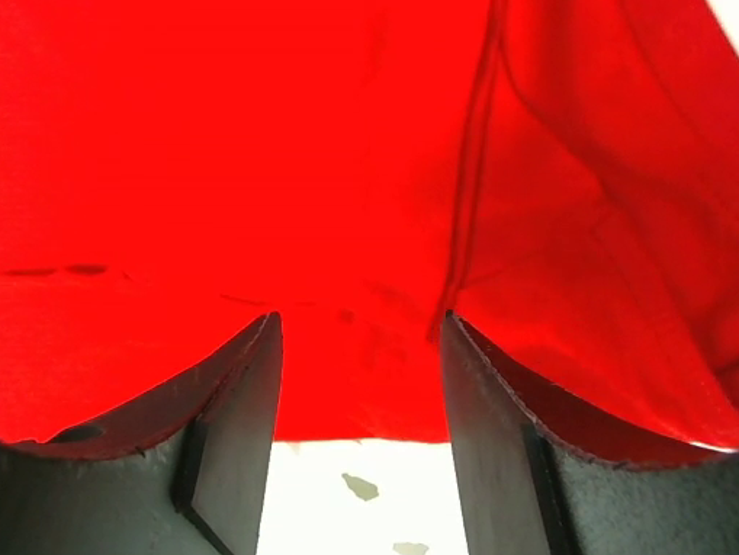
- closer to camera (the surface at 630,95 vs the surface at 413,440): the surface at 630,95
- extra depth of the surface at 642,137 over the surface at 498,416: 66 millimetres
- estimated depth of the surface at 453,316: 153 millimetres
